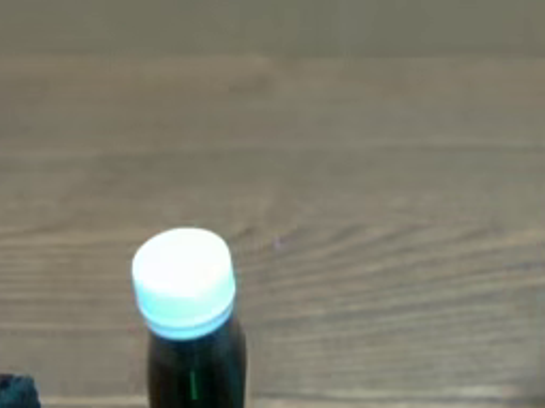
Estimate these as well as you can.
To move the white cap at pixel (182, 261) toward the frame edge it is already nearest, should the wrist yaw left or right? Answer: Right
If you cut the picture in two and binned the half with the white cap at pixel (182, 261), which half, right or left, did you bin? Answer: Left
